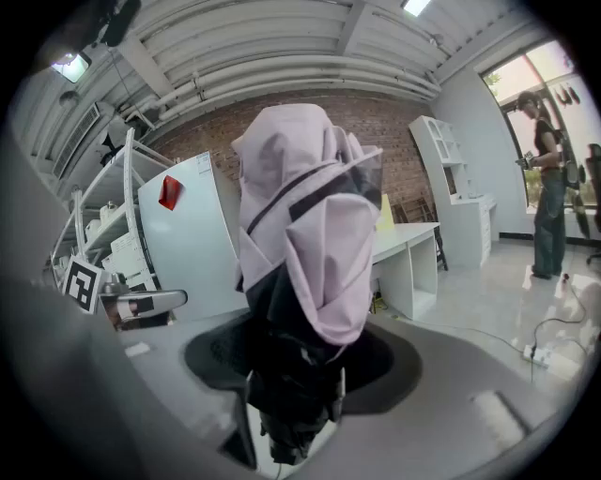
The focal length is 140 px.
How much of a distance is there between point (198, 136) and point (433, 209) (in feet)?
9.79

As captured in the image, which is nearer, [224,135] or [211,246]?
[211,246]

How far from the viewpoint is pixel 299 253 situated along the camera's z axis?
63 millimetres

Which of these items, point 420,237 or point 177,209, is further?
point 420,237

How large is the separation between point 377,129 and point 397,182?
690mm

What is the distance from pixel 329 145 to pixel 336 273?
6.8cm

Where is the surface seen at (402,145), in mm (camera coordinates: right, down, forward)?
(1286, -1210, 1404)

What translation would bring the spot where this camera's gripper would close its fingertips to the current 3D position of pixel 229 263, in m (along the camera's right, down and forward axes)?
(-0.345, 0.065, 0.535)

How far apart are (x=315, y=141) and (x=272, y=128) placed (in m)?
0.03

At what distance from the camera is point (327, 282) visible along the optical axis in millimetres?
65

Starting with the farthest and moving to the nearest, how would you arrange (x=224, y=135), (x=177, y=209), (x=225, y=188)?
1. (x=224, y=135)
2. (x=225, y=188)
3. (x=177, y=209)

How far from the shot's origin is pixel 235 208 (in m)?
0.91

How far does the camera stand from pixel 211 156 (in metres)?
1.12

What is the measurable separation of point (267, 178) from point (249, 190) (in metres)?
0.02

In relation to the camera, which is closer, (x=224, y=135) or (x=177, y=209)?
(x=177, y=209)

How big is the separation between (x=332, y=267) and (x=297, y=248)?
0.02 m

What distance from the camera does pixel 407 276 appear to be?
921mm

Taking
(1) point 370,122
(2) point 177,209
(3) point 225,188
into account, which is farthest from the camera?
(1) point 370,122

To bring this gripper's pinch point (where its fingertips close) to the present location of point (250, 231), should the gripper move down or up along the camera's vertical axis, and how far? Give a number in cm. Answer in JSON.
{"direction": "up", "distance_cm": 5.8}

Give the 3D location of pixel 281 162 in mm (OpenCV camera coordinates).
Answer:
(-11, -41, 69)

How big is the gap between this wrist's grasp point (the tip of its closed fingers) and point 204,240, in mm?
695

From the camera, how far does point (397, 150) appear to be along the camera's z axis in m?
1.40

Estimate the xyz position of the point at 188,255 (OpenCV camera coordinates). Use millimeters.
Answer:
(-577, 80, 606)

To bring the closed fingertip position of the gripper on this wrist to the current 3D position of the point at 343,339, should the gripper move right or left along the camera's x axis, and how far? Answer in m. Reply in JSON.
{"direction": "right", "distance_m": 0.027}

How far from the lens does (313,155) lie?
0.214 feet

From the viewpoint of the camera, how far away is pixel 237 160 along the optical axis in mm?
1158

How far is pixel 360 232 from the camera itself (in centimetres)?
7.0
